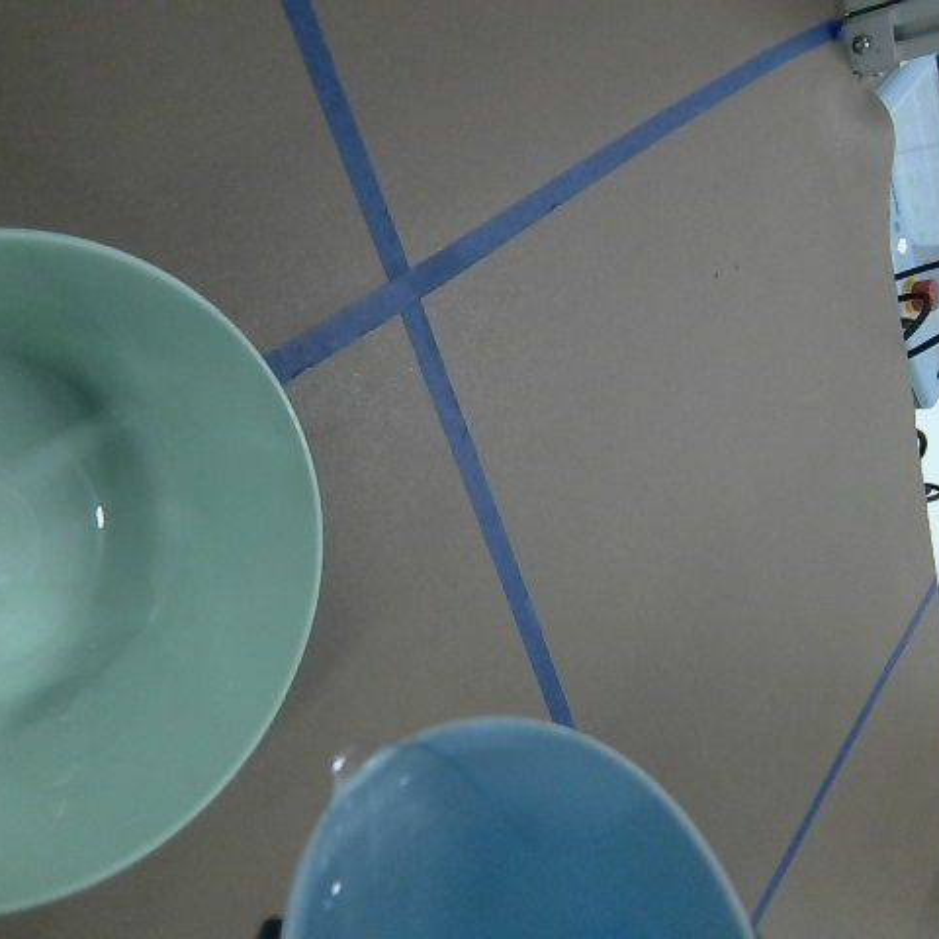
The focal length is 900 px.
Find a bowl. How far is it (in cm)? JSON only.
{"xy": [61, 499], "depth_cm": 20.0}
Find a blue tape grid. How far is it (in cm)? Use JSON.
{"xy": [400, 298], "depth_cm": 27.7}
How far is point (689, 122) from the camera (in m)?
0.390
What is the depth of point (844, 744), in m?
0.547
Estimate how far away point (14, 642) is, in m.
0.196
